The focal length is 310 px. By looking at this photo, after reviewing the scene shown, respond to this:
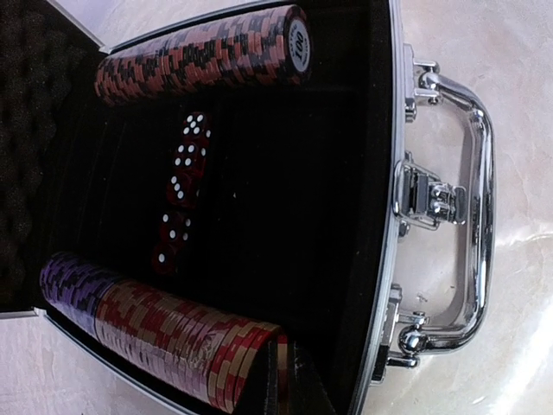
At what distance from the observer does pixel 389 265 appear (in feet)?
0.30

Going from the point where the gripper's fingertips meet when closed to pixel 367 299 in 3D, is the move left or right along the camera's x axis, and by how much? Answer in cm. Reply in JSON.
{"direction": "right", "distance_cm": 2.7}

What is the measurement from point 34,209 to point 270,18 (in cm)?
18.8

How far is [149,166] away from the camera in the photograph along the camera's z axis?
6.47 inches

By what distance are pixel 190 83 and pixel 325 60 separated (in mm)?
69

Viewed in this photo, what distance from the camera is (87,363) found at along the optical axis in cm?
17.8

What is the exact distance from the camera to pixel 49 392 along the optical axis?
0.643 ft

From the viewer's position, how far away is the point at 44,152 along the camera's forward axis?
167 millimetres

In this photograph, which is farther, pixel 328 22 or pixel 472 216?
pixel 328 22

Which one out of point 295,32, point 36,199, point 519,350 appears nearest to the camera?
point 519,350

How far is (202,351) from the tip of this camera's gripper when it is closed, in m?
0.03

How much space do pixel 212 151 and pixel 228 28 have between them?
61 mm

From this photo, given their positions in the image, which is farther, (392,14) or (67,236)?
(67,236)

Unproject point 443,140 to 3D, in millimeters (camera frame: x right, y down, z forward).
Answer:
(73, -30, 119)

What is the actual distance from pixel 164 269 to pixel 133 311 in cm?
2.9

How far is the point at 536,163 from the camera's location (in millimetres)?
101

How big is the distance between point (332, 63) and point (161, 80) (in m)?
0.09

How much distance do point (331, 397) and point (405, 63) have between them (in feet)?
0.40

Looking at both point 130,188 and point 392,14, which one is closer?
point 392,14

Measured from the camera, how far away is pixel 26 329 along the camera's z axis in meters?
0.23

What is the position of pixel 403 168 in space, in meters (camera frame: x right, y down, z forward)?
(0.041, -0.013, 0.094)

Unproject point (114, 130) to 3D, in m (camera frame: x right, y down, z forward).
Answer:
(-0.111, -0.053, 0.183)

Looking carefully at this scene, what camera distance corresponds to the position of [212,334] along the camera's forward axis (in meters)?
0.10

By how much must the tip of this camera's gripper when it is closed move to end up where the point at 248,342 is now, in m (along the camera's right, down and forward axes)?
(-0.011, -0.005, 0.001)

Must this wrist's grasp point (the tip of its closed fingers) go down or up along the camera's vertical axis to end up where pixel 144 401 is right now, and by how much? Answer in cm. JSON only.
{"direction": "down", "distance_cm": 7.0}

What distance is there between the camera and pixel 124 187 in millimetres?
172

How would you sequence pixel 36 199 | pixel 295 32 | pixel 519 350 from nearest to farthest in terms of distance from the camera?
pixel 519 350 < pixel 295 32 < pixel 36 199
